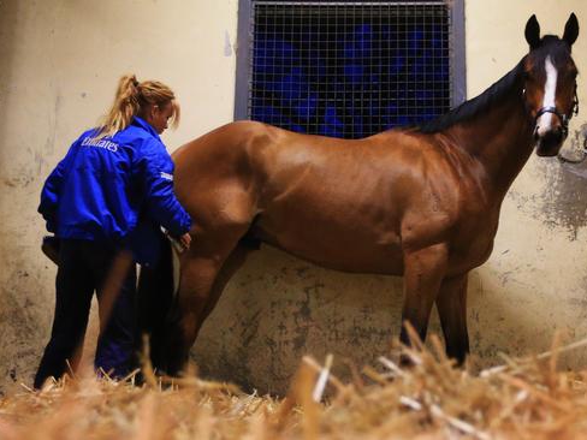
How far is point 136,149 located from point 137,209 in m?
0.23

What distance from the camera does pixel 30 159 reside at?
158 inches

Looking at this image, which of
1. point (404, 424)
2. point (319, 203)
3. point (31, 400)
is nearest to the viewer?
point (404, 424)

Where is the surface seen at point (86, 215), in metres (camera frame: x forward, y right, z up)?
(2.83, -0.76, 0.02)

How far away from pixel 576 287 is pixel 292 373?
4.73 ft

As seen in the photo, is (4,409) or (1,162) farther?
(1,162)

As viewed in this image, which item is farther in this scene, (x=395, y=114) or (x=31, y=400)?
(x=395, y=114)

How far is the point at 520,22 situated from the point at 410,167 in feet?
4.37

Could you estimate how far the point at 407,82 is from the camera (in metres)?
4.04

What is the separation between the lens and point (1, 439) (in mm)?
1056

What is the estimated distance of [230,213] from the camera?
3339mm

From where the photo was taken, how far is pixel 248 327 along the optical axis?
3.76 m

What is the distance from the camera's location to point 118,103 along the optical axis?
312 cm

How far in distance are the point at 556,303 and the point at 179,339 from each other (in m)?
1.81

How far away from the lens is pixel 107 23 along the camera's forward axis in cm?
420

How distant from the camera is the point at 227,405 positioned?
1743 millimetres

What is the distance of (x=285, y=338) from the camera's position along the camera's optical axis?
3.73 m

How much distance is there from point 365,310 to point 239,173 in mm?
931

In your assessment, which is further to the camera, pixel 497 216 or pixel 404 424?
pixel 497 216

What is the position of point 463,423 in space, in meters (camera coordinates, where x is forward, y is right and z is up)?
(1.13, 0.25, -0.30)

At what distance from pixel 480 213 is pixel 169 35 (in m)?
1.99

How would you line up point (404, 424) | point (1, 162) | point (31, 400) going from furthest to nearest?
1. point (1, 162)
2. point (31, 400)
3. point (404, 424)

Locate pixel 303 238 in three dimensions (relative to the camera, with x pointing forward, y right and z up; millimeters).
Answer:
(3402, 45, -82)
